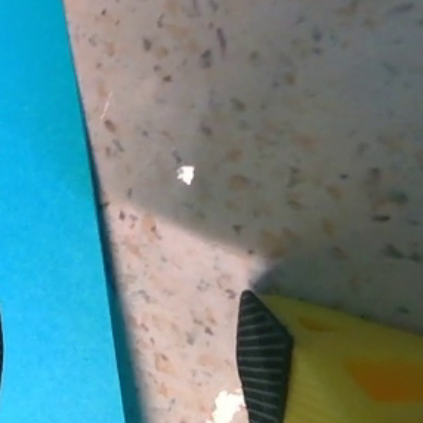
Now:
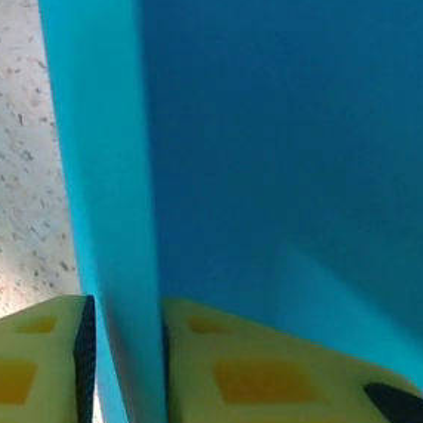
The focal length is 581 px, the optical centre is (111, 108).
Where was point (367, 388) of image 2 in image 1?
on the gripper
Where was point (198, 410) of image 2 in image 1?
on the gripper
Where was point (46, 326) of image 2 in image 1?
on the gripper
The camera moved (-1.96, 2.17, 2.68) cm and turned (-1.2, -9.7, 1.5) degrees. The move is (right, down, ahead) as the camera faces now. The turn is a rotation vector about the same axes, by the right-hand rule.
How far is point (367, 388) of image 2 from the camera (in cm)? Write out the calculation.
Match in image 1: it moves with the camera, so can't triangulate
Depth ≈ 6.0 cm
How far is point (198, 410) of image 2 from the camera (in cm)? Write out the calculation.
Match in image 1: it moves with the camera, so can't triangulate
Depth ≈ 5.8 cm
